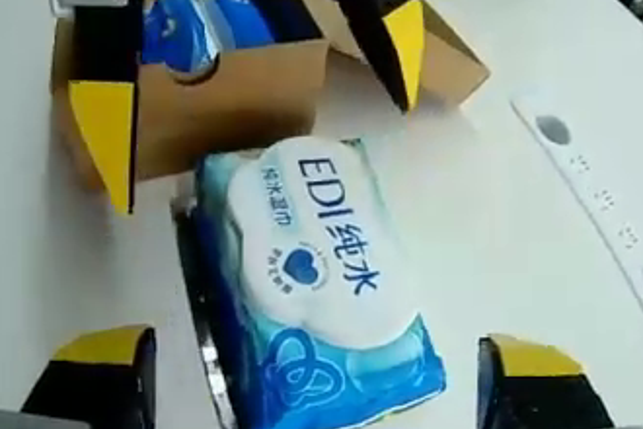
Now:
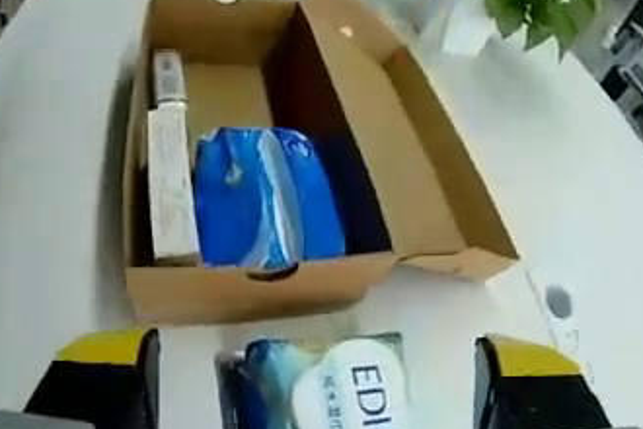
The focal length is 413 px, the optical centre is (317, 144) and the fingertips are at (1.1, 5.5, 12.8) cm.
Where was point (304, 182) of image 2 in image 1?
[237, 17]
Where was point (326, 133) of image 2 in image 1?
out of view
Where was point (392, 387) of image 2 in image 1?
[352, 182]
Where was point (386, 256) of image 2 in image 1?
[319, 44]
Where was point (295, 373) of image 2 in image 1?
[231, 170]
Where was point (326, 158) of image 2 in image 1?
[259, 2]
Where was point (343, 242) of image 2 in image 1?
[273, 39]
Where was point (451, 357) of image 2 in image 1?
[426, 188]
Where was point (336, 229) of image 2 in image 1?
[267, 37]
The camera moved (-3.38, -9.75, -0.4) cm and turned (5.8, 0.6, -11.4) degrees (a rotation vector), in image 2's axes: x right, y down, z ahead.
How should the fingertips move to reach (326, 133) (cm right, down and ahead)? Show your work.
Same point in image 1: out of view, so can't triangulate
Depth by eye ~ 33.0 cm
Right of the camera = (x - centre x) * depth / focal length = (326 - 317) * 33.0 / 413 = 0.7 cm
Down from the camera = (y - centre y) * depth / focal length = (133 - 144) * 33.0 / 413 = -0.9 cm
Offset = (right, down, depth) - fingertips = (0.7, -0.9, 33.0) - (1.1, 5.5, 12.8) = (-0.4, -6.4, 20.2) cm
Is that point where the fingertips would close? no
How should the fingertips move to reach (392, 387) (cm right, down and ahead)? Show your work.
Same point in image 1: (352, 182)
Lens distortion: too large to triangulate
Depth by eye ~ 20.2 cm
Right of the camera ~ 4.3 cm
Down from the camera ~ 13.7 cm
Offset = (right, down, depth) - fingertips = (4.3, 13.7, 20.2) - (1.1, 5.5, 12.8) = (3.2, 8.2, 7.4) cm
Is that point where the fingertips would close? no
